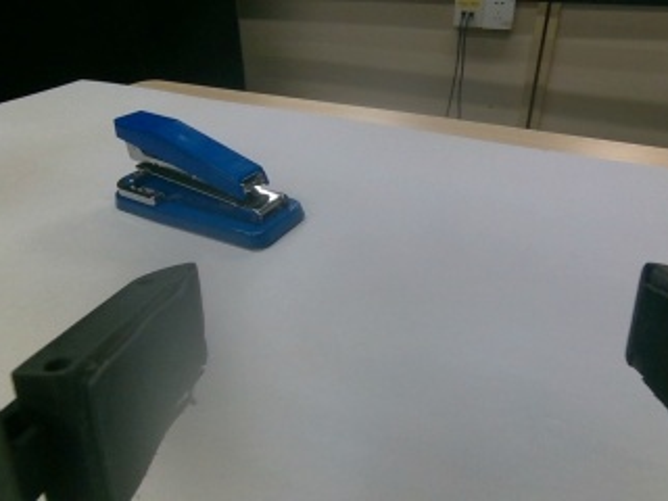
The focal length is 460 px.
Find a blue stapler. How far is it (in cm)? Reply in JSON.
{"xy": [193, 188], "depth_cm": 28.6}
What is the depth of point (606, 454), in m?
0.16
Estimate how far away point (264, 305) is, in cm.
22.7
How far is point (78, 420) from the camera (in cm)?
5.8
